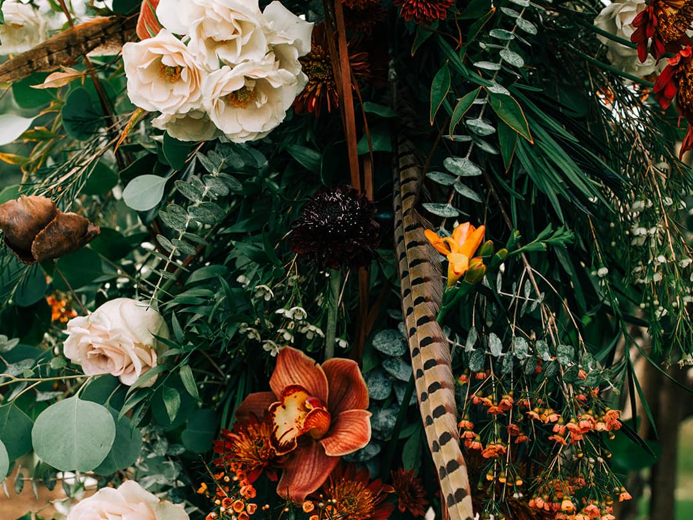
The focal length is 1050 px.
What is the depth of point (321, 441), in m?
0.72
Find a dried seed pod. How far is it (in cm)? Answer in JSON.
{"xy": [41, 229], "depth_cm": 74.3}
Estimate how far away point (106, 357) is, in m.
0.75
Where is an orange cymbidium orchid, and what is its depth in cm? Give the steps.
Position in the image: (312, 417)
Opposite edges: (304, 499), (316, 363)
Span in pixels = sqrt((316 - 304)^2 + (499 - 363)^2) = 137 px
Actual span: about 9.5 cm
Depth = focal length * actual span / span in pixels = 1050 * 9.5 / 137 = 72.8 cm
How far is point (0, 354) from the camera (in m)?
0.80
